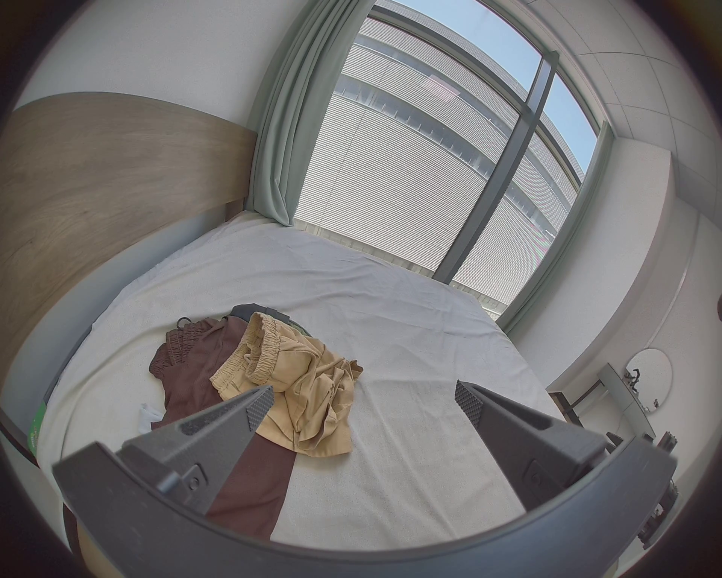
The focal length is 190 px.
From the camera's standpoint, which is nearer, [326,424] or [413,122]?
[326,424]

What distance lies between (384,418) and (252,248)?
790 millimetres

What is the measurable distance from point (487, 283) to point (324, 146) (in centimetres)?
178.9

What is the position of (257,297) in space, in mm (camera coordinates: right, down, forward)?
(-314, 23, 552)

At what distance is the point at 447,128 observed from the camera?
3.415ft

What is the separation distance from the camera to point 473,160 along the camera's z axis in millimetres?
1182

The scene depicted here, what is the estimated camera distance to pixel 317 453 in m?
0.282

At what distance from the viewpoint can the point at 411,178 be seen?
3.995 ft

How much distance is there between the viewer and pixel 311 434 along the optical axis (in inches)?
11.06

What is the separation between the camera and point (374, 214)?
1320 millimetres

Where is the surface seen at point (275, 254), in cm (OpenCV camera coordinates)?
(-37.3, -15.1, 80.5)

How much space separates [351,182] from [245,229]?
72.0 cm

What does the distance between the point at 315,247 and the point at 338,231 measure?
0.348 meters

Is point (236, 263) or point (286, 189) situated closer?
point (236, 263)

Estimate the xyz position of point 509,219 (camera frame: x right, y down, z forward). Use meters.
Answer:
(1.258, -0.596, 1.349)

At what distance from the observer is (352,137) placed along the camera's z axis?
101.8 cm

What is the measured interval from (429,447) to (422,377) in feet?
0.718

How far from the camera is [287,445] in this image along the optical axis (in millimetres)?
269

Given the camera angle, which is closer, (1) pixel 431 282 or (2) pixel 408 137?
(2) pixel 408 137

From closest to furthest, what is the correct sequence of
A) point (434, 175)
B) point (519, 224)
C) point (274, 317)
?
point (274, 317) → point (434, 175) → point (519, 224)

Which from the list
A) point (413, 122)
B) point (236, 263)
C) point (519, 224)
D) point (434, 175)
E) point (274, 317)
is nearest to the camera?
point (274, 317)

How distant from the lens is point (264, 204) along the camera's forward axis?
1.014 metres

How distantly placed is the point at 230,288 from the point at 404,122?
4.445 ft
